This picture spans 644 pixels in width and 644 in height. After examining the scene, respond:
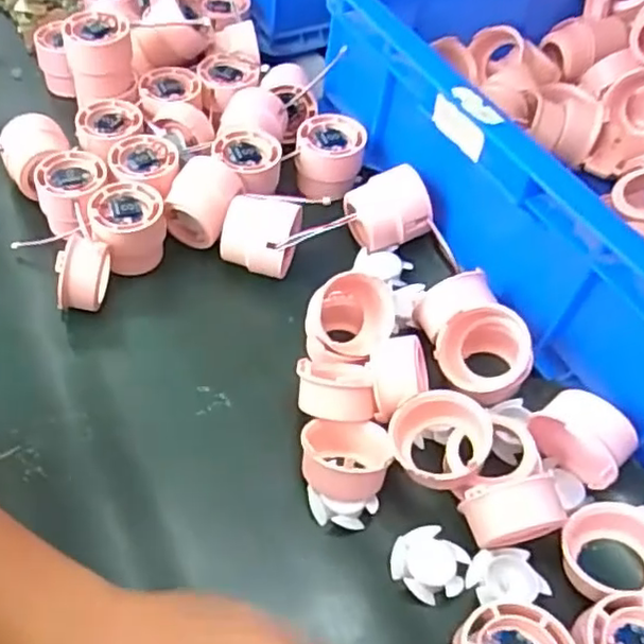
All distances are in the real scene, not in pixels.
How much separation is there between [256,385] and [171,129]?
0.234 meters

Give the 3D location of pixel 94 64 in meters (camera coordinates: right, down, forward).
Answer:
(-0.184, -0.205, 0.536)

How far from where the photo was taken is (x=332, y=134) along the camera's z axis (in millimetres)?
559

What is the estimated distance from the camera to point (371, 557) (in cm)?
38.3

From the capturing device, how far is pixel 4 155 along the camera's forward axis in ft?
1.704

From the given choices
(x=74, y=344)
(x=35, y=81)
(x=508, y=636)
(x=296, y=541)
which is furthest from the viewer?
(x=35, y=81)

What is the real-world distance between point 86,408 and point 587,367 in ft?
1.038

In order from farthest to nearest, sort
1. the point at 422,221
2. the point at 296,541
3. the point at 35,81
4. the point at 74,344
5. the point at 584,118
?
the point at 35,81
the point at 584,118
the point at 422,221
the point at 74,344
the point at 296,541

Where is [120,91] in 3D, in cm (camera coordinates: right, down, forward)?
(-17.0, -19.0, 55.6)

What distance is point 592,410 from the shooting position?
15.74 inches

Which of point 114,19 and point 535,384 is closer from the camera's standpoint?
point 535,384

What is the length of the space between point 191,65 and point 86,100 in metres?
0.105

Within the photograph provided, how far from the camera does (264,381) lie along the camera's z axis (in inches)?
17.61

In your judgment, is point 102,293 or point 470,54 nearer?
point 102,293

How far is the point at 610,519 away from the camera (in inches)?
15.56

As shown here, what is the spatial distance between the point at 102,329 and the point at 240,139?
190 mm

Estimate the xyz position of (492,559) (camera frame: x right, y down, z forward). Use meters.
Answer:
(0.093, 0.133, 0.381)

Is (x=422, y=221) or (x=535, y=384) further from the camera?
(x=422, y=221)

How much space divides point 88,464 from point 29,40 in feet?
1.672

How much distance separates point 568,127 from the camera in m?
0.584

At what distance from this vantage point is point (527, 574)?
0.379 metres

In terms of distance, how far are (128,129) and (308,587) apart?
37.4 centimetres

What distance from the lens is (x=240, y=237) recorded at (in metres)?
0.491
